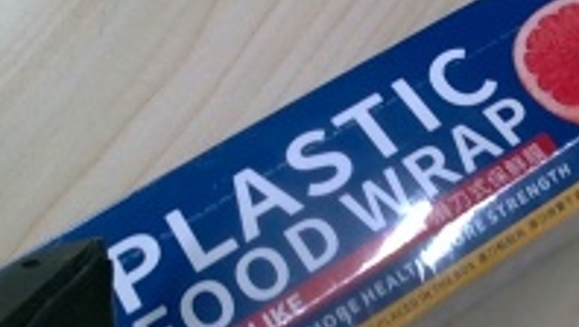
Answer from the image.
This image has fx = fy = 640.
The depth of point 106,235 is 4.7 inches.
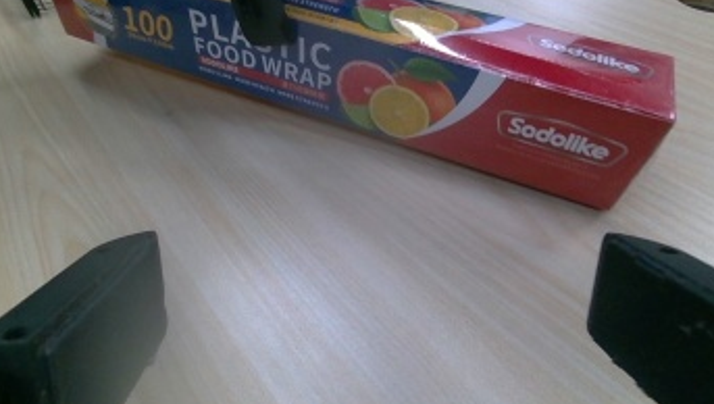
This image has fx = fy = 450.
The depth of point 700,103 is 10.3 inches.
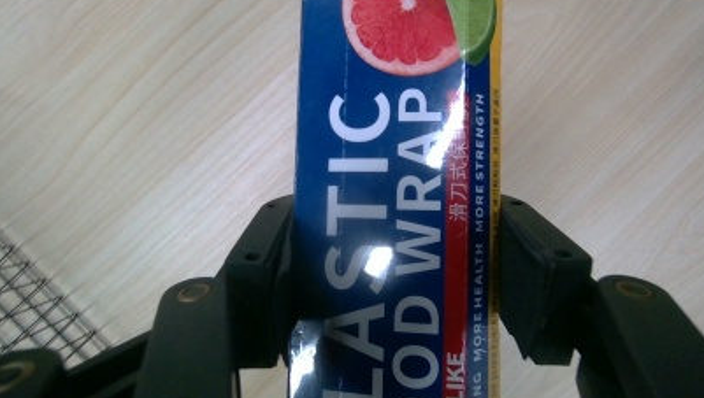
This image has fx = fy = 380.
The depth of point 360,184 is 3.3 inches.
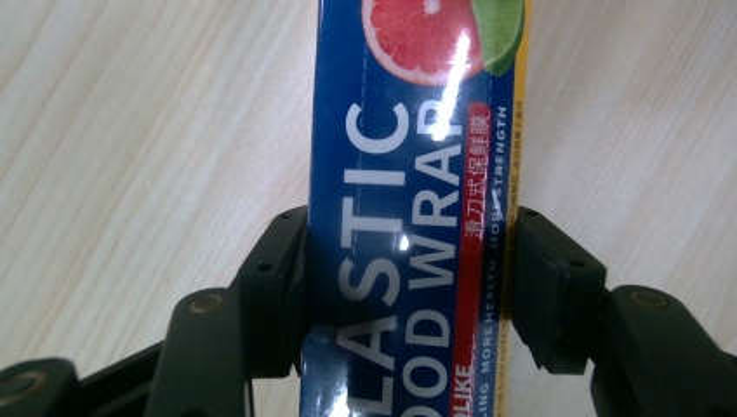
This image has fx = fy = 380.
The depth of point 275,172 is 5.5 inches.
